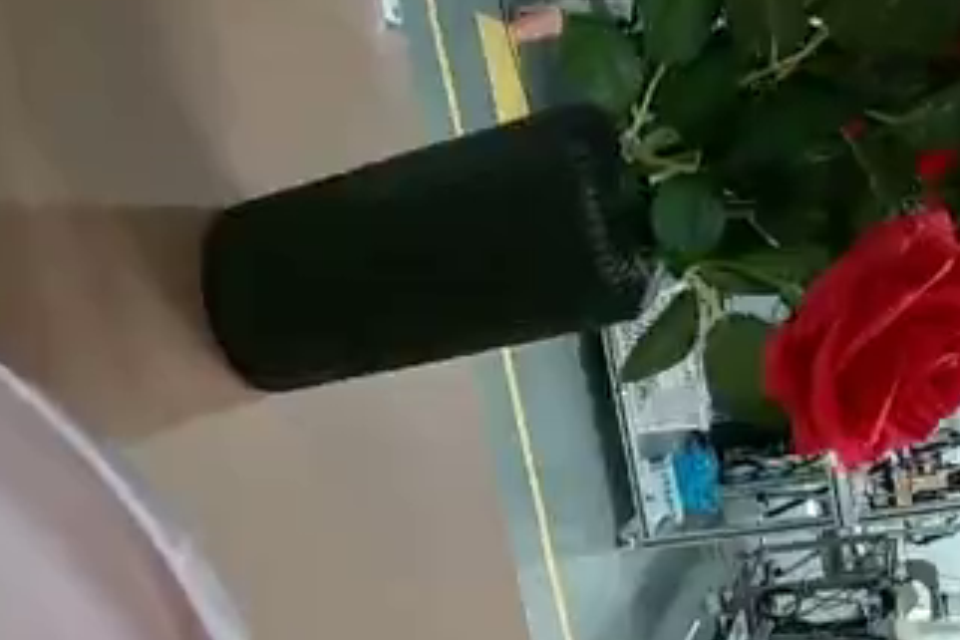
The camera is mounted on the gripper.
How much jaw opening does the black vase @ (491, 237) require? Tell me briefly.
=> Edge to edge, the black vase @ (491, 237) spans 0.088 m.
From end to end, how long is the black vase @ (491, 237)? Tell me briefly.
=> The physical length of the black vase @ (491, 237) comes to roughly 0.201 m.
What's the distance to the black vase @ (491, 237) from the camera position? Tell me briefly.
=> The estimated depth of the black vase @ (491, 237) from the camera is 0.476 m.
